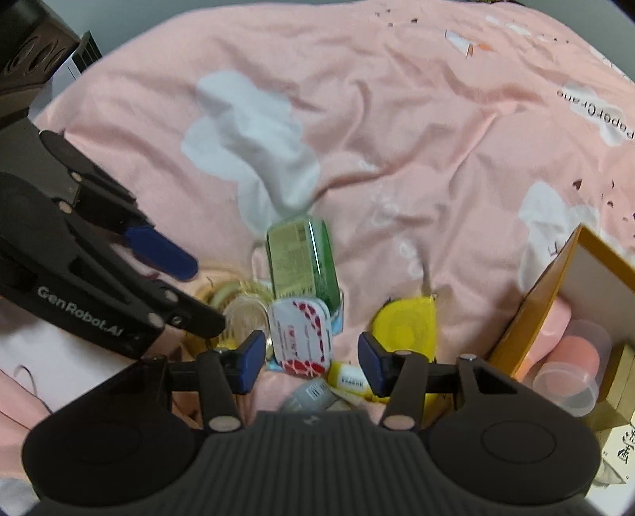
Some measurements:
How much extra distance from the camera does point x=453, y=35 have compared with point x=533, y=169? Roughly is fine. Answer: around 7cm
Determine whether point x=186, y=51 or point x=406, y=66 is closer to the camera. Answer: point x=186, y=51
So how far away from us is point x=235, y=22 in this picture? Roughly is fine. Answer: around 20cm
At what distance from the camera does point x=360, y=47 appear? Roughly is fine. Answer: around 24cm
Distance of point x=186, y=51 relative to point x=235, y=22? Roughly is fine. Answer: around 6cm
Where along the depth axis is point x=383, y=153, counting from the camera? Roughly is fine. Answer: around 24cm
